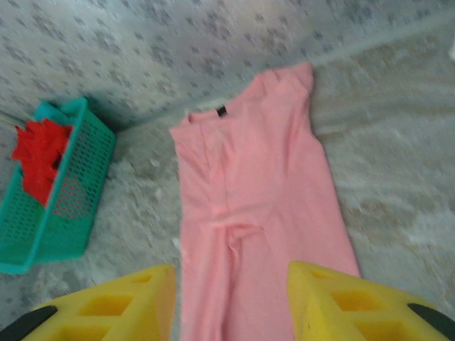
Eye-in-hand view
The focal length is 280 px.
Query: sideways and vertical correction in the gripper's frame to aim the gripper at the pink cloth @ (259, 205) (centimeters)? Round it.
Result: 4 centimetres right / 12 centimetres down
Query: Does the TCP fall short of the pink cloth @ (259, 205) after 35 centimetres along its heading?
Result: no
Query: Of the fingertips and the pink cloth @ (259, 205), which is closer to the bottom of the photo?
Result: the fingertips
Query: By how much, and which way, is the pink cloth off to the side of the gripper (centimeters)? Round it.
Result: 4 centimetres right
